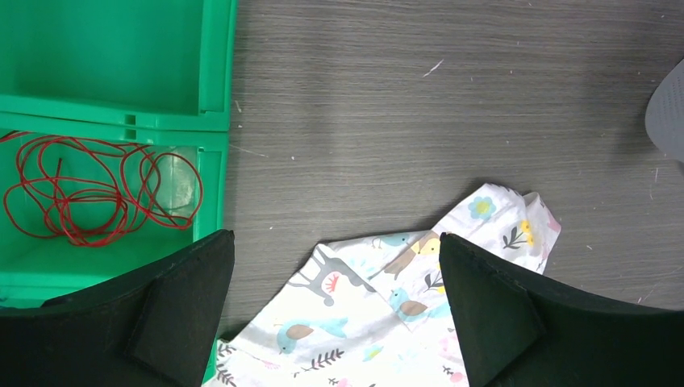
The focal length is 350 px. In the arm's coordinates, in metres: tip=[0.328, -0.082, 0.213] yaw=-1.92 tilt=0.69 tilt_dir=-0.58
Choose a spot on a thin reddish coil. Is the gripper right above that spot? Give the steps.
Thin reddish coil: pixel (134, 213)
Spot straight below the gripper: (301, 172)
Offset right in the picture ≈ -0.154 m
Offset up in the picture ≈ -0.033 m
Picture right, in the arm's axes = (cos(yaw), sin(yaw)) = (cos(-1.92), sin(-1.92)) = (-0.342, -0.940)
Picture up, in the arm's axes = (-sin(yaw), cos(yaw)) = (0.940, -0.342)
Move = offset right * picture right + offset up * picture up = -0.154 * (-0.342, -0.940) + (-0.033) * (0.940, -0.342) = (0.022, 0.156) m
Target = tip + move = (0.328, -0.082) + (0.022, 0.156) = (0.350, 0.074) m
Distance to move = sqrt(0.022^2 + 0.156^2) = 0.158 m
Lined up (within 0.02 m)? 0.158 >= 0.02, so no
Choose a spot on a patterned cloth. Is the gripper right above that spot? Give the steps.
Patterned cloth: pixel (352, 328)
Spot straight below the gripper: (301, 172)
Offset right in the picture ≈ 0.051 m
Offset up in the picture ≈ -0.172 m
Picture right, in the arm's axes = (cos(yaw), sin(yaw)) = (cos(-1.92), sin(-1.92)) = (-0.342, -0.940)
Picture up, in the arm's axes = (-sin(yaw), cos(yaw)) = (0.940, -0.342)
Move = offset right * picture right + offset up * picture up = 0.051 * (-0.342, -0.940) + (-0.172) * (0.940, -0.342) = (-0.179, 0.011) m
Target = tip + move = (0.328, -0.082) + (-0.179, 0.011) = (0.149, -0.071) m
Distance to move = sqrt((-0.179)^2 + 0.011^2) = 0.179 m
Lined up (within 0.02 m)? 0.179 >= 0.02, so no
